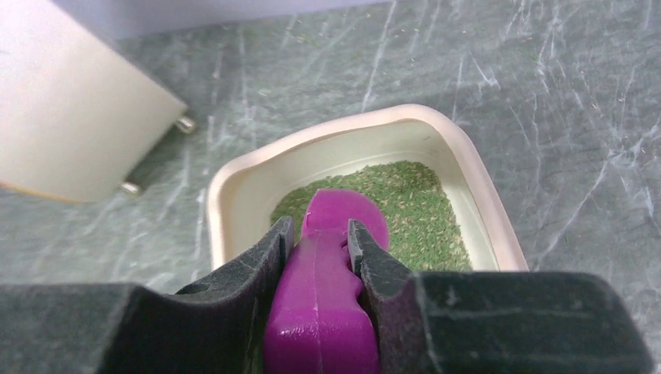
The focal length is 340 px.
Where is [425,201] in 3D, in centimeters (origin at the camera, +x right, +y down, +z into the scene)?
(10.7, 1.9, 40.5)

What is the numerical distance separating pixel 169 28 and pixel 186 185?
283mm

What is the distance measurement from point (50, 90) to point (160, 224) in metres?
0.22

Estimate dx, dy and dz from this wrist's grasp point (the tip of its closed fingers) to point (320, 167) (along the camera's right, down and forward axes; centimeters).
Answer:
(-1.4, -4.0, 27.2)

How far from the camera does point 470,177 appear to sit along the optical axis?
26.9 cm

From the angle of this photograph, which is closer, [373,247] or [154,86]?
[373,247]

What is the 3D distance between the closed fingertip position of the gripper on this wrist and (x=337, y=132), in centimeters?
16.5

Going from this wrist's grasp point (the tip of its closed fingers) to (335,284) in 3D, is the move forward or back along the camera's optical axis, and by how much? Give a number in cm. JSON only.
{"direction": "back", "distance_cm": 5.7}

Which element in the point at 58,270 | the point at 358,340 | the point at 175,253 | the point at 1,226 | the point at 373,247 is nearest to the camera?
the point at 358,340

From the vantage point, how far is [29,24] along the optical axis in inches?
11.55

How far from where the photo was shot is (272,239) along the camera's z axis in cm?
11.6

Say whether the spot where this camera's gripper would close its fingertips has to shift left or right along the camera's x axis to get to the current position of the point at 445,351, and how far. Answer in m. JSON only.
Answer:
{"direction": "right", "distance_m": 0.016}

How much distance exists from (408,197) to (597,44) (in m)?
0.30

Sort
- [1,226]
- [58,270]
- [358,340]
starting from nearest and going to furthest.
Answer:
[358,340] → [58,270] → [1,226]

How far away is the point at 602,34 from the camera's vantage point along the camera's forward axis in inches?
16.33

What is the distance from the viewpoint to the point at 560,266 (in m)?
0.37

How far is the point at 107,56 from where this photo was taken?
327mm

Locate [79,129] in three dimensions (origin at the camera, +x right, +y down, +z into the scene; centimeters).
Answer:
(-26.4, -5.7, 34.4)

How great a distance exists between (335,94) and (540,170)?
0.905 ft

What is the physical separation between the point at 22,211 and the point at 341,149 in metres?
0.54

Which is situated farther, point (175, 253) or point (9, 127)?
point (175, 253)

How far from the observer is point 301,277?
0.10 meters

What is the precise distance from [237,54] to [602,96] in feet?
1.63

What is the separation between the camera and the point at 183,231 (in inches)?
18.57

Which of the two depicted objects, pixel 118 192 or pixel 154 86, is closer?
pixel 154 86

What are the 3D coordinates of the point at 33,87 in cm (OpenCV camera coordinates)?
(-27.6, -8.9, 30.5)

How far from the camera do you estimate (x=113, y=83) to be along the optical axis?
34.2 centimetres
